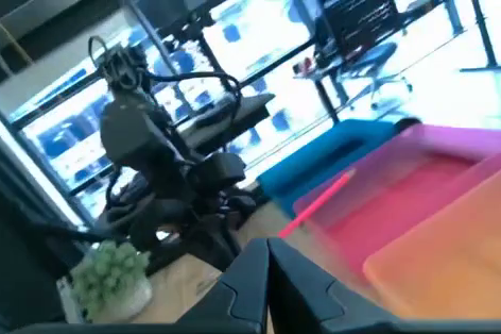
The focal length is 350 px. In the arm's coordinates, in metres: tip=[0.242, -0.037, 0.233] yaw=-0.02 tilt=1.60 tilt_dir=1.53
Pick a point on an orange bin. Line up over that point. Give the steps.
Orange bin: at (477, 266)
Spot straight below the gripper: below the picture
Offset right in the picture ≈ 0.145 m
Offset up in the picture ≈ 0.219 m
Picture right, in the arm's axes = (cos(yaw), sin(yaw)) = (cos(-0.02), sin(-0.02)) = (1.000, -0.020)
Picture up, in the arm's axes = (-sin(yaw), cos(yaw)) = (0.020, 1.000)
Move = offset right · picture right + offset up · picture up = 0.145 · (1.000, -0.020) + 0.219 · (0.020, 1.000) = (0.149, 0.216) m
Goal = tip + move = (0.242, -0.037) + (0.149, 0.216) = (0.391, 0.179) m
Length of the move = √(0.149² + 0.216²) = 0.262 m
Lined up before moving (within 0.02 m)? 0.262 ≥ 0.02, so no
